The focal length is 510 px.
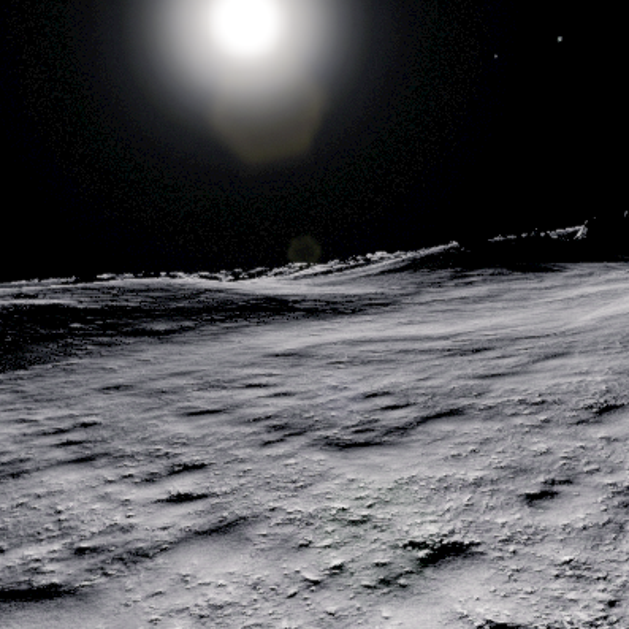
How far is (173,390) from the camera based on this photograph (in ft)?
40.0

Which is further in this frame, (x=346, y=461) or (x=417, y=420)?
(x=417, y=420)

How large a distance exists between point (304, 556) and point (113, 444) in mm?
5545

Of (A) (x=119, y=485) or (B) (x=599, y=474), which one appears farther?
(A) (x=119, y=485)

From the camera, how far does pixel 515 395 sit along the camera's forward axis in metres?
8.23

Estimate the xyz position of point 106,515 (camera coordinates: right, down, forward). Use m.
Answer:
(-2.38, 2.33, 5.86)

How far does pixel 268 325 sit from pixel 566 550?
57.5 feet

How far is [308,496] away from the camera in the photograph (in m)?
5.61

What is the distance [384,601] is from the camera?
11.8 feet

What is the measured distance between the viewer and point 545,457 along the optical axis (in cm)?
577

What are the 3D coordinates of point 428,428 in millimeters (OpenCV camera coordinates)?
(1677, 1689, 7401)

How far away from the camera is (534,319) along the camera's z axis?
52.8 ft

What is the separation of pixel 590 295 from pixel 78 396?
18.1 meters

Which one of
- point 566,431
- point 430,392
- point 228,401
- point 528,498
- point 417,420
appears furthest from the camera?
point 228,401

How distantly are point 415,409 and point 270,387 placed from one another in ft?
13.6

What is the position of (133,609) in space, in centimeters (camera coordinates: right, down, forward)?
(-140, 229, 394)

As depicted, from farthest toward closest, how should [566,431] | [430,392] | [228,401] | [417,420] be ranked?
[228,401]
[430,392]
[417,420]
[566,431]

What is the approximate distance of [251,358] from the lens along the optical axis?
1508 cm

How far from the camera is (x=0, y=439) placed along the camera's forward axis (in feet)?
32.1

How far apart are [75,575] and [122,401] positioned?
751 centimetres

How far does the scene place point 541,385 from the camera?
854 centimetres

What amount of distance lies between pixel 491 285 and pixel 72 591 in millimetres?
26572

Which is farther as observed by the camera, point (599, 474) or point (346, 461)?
point (346, 461)
